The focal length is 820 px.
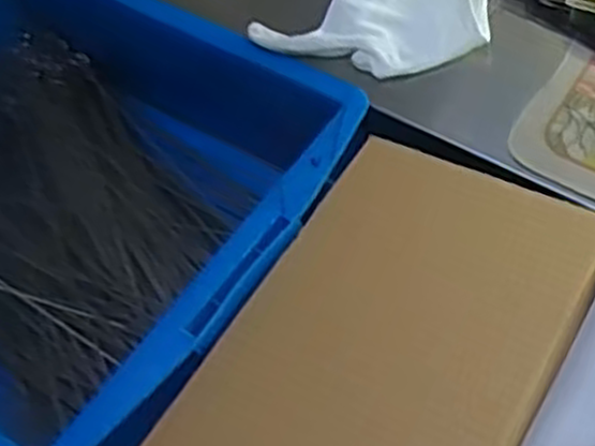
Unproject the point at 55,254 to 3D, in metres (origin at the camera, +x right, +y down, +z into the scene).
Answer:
(-0.180, 0.023, 0.723)

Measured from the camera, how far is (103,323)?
2.206 feet

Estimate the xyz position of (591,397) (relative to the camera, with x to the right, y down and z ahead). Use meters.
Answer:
(0.164, 0.099, 0.443)

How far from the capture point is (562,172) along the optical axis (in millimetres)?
514

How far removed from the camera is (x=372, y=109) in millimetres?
573

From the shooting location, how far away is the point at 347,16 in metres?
0.601

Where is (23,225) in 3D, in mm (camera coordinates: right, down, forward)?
(-213, -1, 756)

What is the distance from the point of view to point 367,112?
22.52 inches

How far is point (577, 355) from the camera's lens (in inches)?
17.71

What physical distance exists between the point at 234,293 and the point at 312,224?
6.3 centimetres

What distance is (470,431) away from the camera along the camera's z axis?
43.0 centimetres

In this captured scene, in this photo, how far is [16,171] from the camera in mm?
780

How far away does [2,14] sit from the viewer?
2.584ft
